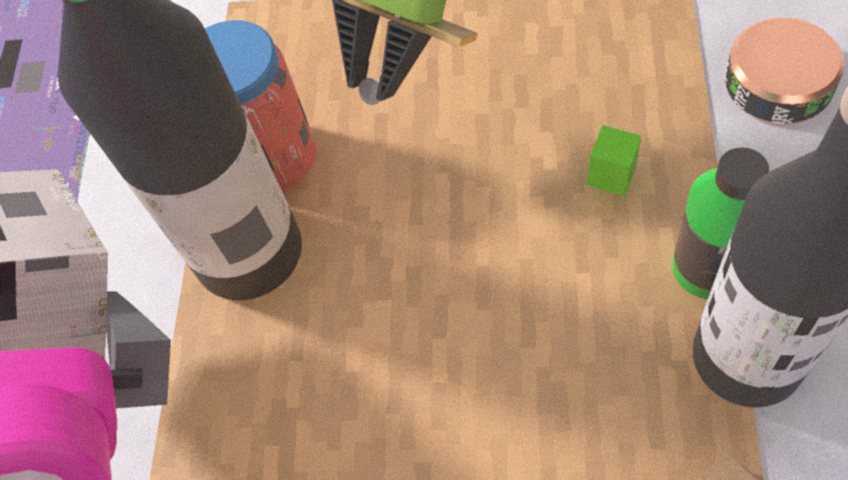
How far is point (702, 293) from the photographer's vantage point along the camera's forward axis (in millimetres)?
661

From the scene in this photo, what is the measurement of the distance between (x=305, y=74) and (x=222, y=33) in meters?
0.148

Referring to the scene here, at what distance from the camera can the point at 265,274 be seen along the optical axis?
687 mm

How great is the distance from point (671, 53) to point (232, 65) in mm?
364

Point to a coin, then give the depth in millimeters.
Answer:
[369, 91], 664 millimeters

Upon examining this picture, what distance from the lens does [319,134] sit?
0.775 meters

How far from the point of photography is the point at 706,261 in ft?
2.038

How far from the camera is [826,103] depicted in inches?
28.41

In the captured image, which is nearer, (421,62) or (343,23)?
(343,23)

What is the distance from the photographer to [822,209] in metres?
0.438

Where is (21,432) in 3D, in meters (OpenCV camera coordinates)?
(-0.166, 0.080, 0.384)

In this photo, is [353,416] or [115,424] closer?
[115,424]

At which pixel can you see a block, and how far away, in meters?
(613, 160), 0.682 meters

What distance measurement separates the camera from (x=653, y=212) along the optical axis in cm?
70.5

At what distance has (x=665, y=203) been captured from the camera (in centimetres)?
70.8

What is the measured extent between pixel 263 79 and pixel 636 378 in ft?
1.088

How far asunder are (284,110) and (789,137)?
391mm

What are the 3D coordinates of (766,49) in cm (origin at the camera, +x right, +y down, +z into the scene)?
(26.8, -14.9, 72.6)

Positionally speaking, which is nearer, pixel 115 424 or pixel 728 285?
pixel 115 424
